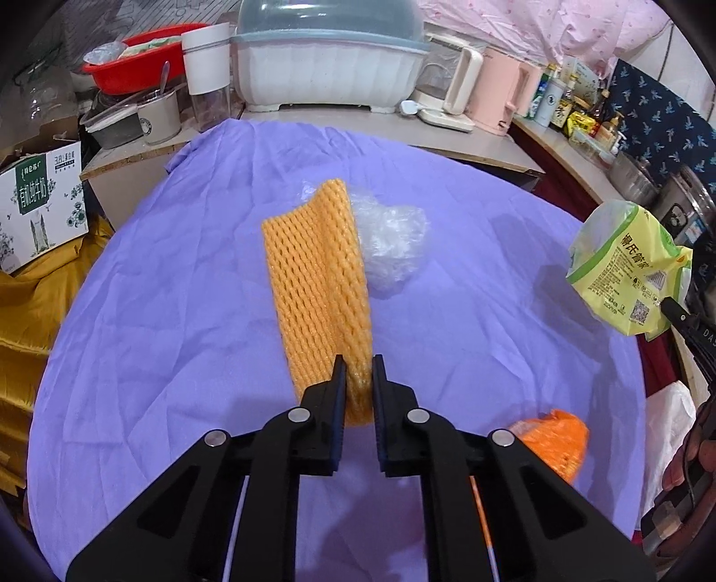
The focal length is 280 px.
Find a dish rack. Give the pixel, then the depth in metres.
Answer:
(331, 67), 0.389 metres

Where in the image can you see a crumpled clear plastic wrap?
[394, 242]

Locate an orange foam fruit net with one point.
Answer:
(317,273)

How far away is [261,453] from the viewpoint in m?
0.057

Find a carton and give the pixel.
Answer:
(36, 206)

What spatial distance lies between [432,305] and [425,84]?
62.5 cm

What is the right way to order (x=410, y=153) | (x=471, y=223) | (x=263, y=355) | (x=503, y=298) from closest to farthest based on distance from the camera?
(x=263, y=355) → (x=503, y=298) → (x=471, y=223) → (x=410, y=153)

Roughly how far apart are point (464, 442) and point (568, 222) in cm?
46.9

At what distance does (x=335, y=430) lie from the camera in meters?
0.074

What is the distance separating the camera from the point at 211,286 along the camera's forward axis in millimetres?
190

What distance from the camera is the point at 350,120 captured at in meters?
0.464

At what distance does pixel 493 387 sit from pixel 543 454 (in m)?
0.069

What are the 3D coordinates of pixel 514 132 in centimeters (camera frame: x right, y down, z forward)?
(45.9, -46.7, 61.7)

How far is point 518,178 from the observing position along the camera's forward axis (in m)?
0.543

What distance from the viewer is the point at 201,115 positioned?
1.172 ft

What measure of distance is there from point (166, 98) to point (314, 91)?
0.944 feet

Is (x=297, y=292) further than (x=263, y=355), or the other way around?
(x=263, y=355)

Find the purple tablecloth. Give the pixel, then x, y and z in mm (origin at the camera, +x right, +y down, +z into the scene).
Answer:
[156,340], at (-148, 37, 159)

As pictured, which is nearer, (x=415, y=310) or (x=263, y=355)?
(x=263, y=355)

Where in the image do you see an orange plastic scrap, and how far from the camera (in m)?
(555, 443), 0.130 m

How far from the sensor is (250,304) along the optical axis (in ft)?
0.619

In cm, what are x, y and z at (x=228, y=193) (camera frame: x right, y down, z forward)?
(-13.4, -10.0, 24.7)

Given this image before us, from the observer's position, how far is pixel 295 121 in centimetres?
43.8
